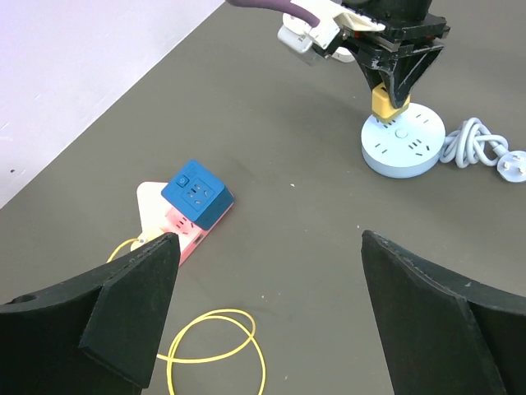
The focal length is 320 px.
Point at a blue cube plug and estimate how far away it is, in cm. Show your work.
Location: (196, 192)
Edges: (175, 174), (222, 215)
Span in pixels = sqrt((222 - 175)^2 + (215 - 174)^2) = 62 px
True span ≈ 8.0 cm
Depth = focal length * true span / span in pixels = 320 * 8.0 / 62 = 41.3 cm
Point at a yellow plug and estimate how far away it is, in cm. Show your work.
Location: (384, 111)
Edges: (372, 97), (402, 112)
Span in pixels = sqrt((402 - 372)^2 + (112 - 97)^2) = 34 px
True span ≈ 4.2 cm
Depth = focal length * true span / span in pixels = 320 * 4.2 / 34 = 39.5 cm
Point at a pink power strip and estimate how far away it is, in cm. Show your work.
Location: (158, 213)
Edges: (145, 183), (205, 236)
Span in pixels = sqrt((205 - 145)^2 + (236 - 183)^2) = 80 px
True span ≈ 11.5 cm
Depth = focal length * true span / span in pixels = 320 * 11.5 / 80 = 46.0 cm
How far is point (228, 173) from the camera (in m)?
0.489
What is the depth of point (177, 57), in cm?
63.1
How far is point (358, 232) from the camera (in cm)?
40.4
